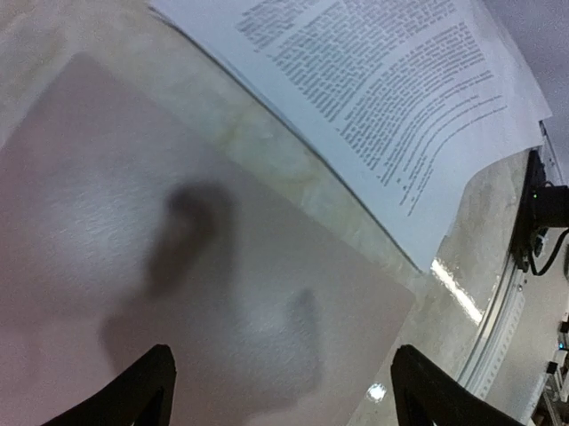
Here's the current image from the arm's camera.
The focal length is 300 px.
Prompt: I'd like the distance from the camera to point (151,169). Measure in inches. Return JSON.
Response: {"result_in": 6.1}

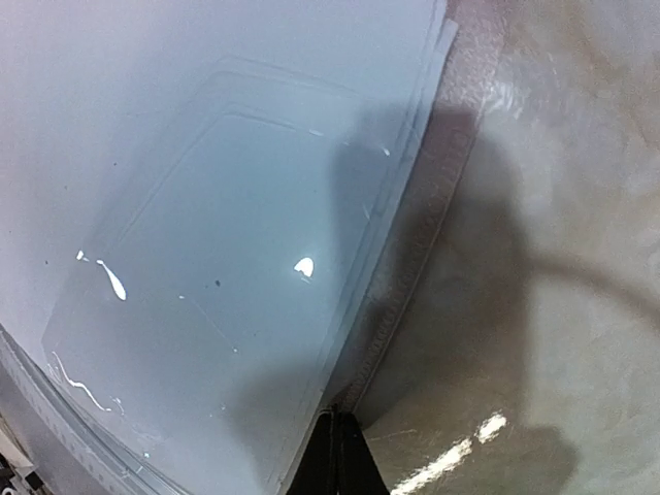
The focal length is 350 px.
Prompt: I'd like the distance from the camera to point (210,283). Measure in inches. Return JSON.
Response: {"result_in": 3.8}

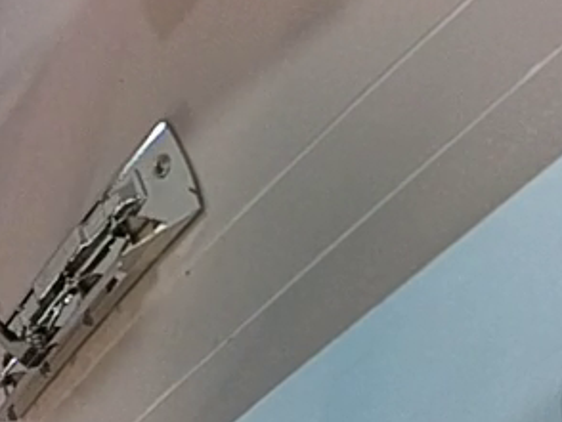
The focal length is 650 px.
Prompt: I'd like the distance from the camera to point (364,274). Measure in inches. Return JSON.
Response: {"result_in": 4.6}

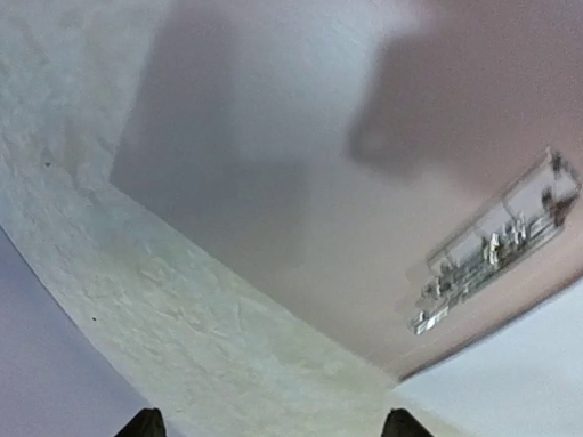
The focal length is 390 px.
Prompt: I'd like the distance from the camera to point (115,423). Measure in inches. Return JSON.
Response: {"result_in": 19.0}

